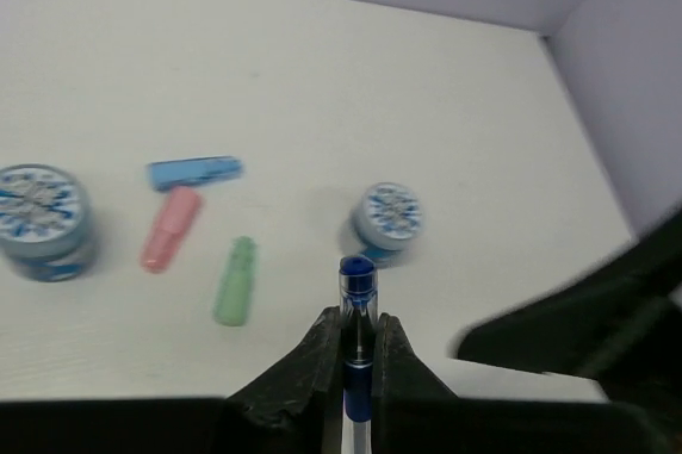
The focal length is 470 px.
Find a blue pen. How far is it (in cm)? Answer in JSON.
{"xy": [355, 269], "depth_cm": 11.7}
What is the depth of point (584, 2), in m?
0.77
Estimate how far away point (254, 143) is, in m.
0.49
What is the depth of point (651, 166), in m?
0.71
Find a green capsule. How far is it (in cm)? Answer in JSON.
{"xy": [231, 308], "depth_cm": 40.3}
